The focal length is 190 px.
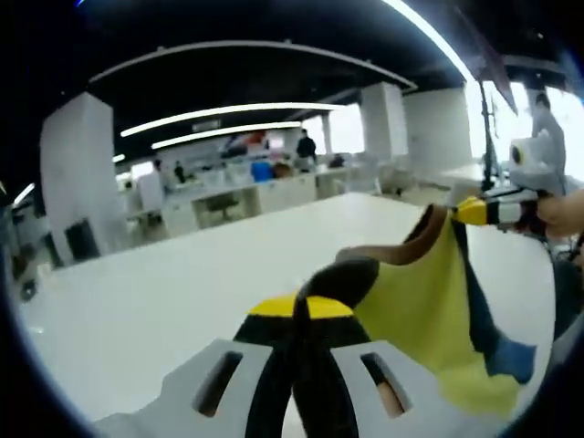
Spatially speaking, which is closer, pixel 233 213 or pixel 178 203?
pixel 178 203

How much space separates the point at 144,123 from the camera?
3319 mm

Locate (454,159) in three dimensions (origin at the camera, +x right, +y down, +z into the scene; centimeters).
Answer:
(369.6, -126.6, 338.0)

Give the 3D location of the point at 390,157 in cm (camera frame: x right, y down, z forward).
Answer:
(201.1, -122.2, 385.2)

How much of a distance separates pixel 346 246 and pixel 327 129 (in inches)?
271.34

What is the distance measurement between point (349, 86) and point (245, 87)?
2.494 meters

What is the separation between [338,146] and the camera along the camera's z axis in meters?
6.555

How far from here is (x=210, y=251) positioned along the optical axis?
62.5 centimetres

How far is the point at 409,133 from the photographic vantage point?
4284 mm

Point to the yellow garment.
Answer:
(429,301)

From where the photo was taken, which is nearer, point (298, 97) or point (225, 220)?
point (225, 220)

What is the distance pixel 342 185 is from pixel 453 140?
3555mm

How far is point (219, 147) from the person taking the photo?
23.032ft

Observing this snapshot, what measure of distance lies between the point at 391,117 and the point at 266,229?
418.8 centimetres

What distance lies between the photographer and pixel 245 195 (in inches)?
113.78

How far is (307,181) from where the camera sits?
2486mm

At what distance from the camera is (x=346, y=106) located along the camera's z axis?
5.644m

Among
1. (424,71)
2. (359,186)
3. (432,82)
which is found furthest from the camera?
(432,82)
